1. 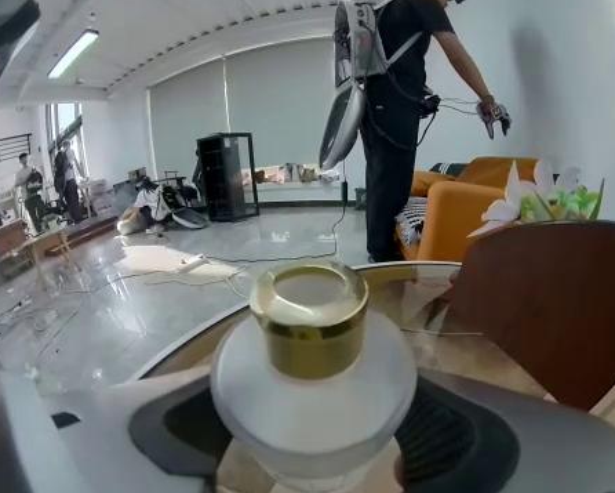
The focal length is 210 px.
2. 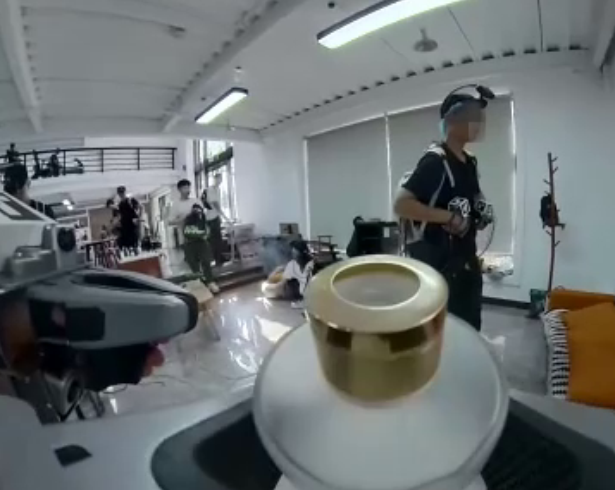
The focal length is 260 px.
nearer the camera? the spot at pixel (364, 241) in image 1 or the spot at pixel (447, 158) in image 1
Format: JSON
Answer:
{"value": "spot at pixel (364, 241) in image 1"}
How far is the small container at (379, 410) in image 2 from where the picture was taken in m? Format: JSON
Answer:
{"value_m": 0.05}
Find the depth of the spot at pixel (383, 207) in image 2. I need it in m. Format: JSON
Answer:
{"value_m": 3.71}
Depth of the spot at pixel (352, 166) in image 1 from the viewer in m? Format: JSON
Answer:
{"value_m": 2.86}
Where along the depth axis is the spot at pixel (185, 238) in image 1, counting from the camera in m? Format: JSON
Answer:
{"value_m": 2.11}
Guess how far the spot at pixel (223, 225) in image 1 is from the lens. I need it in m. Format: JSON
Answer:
{"value_m": 2.45}
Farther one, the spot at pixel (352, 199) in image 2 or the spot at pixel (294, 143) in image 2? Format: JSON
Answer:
{"value": "spot at pixel (294, 143) in image 2"}
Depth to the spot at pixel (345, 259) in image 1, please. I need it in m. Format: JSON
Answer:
{"value_m": 1.36}
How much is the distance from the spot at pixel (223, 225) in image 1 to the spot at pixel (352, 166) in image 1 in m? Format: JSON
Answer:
{"value_m": 1.93}
